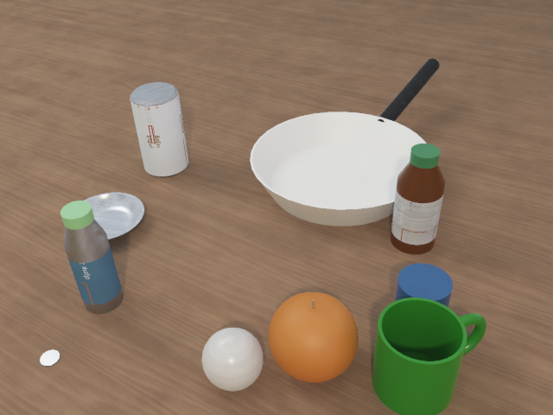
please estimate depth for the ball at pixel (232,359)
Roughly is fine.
It's about 495 mm away.
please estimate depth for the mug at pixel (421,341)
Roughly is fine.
It's about 542 mm away.
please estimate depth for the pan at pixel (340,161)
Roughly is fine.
It's about 824 mm away.
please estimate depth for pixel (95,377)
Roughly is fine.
It's about 543 mm away.
